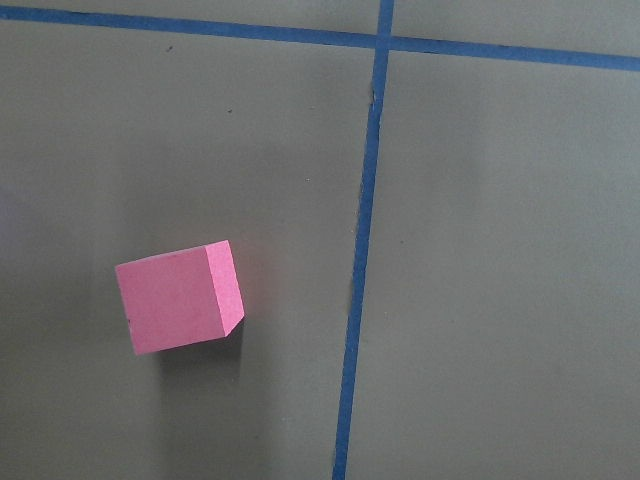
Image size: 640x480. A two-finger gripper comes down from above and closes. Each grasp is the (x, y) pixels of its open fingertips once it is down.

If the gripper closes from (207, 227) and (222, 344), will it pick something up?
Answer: Yes

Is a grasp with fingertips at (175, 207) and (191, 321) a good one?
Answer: No

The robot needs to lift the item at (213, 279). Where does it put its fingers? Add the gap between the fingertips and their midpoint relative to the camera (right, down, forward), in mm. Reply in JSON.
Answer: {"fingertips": [[171, 237], [191, 350]], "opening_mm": 82, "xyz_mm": [-99, 39, 328]}

